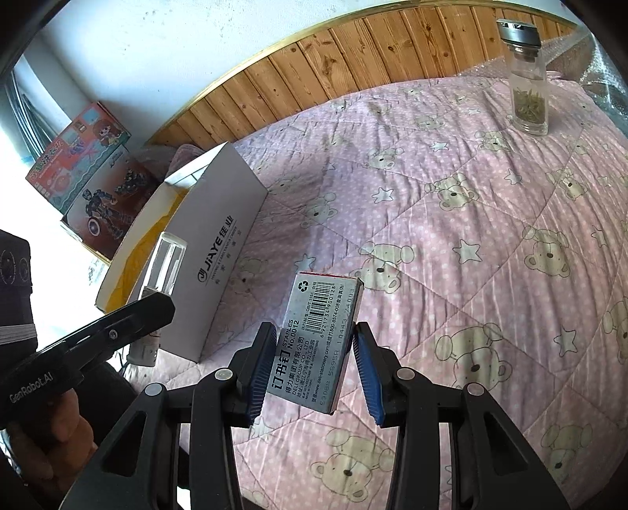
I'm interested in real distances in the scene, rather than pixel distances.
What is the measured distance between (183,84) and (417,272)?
88.6 centimetres

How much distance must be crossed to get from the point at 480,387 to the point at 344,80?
0.692 meters

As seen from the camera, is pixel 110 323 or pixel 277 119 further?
pixel 277 119

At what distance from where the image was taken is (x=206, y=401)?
6.4 centimetres

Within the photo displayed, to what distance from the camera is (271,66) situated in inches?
19.28

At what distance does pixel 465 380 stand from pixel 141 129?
4.104ft

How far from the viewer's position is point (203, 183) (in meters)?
0.286

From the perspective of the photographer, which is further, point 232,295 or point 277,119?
point 277,119

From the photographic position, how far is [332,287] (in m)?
0.121

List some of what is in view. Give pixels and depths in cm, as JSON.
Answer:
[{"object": "glue stick", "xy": [160, 281], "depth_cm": 12.0}, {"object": "staple box", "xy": [320, 337], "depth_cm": 11.4}, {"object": "quilt", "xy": [471, 234], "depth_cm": 19.8}]

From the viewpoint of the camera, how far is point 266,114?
63.9 cm

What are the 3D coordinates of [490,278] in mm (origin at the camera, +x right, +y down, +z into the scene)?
(154, 11, 169)

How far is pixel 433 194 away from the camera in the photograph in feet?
0.806

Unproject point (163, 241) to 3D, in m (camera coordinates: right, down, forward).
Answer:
(-0.089, -0.014, 0.123)

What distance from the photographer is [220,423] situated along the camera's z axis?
57mm

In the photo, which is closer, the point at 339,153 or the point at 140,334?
the point at 140,334

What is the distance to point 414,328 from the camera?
0.599ft

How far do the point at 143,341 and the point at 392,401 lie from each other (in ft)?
0.427
